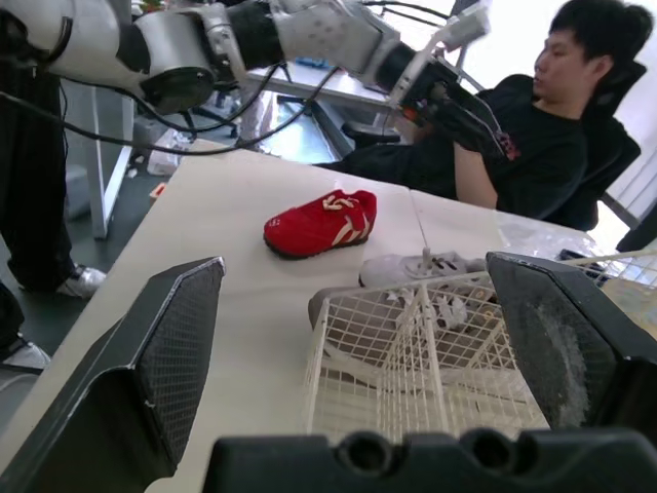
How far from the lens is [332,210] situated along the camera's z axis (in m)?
0.51

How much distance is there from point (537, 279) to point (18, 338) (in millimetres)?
1131

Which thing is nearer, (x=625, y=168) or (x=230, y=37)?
(x=230, y=37)

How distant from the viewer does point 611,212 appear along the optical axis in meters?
0.97

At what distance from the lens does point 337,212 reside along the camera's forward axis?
51.1 cm

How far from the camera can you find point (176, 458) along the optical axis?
0.07 metres

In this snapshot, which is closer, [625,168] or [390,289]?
[390,289]

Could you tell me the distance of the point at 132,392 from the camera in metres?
0.06

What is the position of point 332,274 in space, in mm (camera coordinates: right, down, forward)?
(3, 35, 496)

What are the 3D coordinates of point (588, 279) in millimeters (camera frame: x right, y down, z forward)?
(49, 6, 75)

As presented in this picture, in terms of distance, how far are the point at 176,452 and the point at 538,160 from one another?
998 millimetres

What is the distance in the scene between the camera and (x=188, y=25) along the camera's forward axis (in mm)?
321

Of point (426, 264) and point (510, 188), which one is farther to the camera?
point (510, 188)

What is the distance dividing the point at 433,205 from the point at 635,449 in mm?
675

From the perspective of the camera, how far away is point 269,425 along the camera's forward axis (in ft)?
1.09

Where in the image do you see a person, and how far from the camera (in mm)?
(534, 135), 919 mm

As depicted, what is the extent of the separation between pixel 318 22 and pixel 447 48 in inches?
4.56

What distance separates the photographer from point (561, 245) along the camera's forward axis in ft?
2.31
